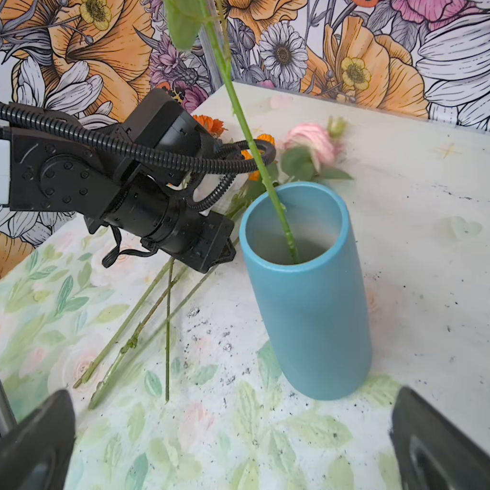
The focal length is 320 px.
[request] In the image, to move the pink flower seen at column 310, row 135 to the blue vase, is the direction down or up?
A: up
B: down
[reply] B
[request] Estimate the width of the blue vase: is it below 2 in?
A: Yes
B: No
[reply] B
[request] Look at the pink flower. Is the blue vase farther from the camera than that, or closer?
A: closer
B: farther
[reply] A
